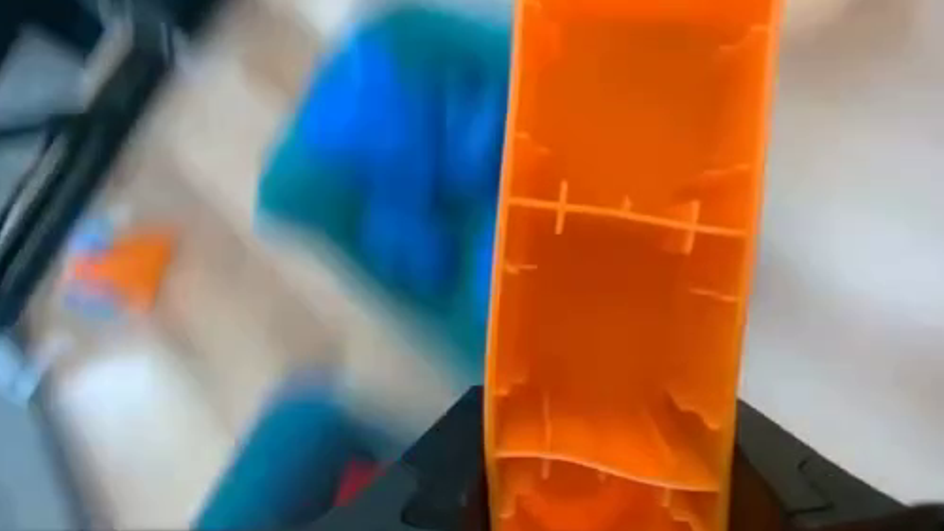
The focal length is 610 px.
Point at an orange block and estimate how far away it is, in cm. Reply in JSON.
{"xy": [644, 63], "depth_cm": 9.1}
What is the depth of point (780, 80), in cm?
27.1
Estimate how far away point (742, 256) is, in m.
0.078
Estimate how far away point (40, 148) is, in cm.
59.3
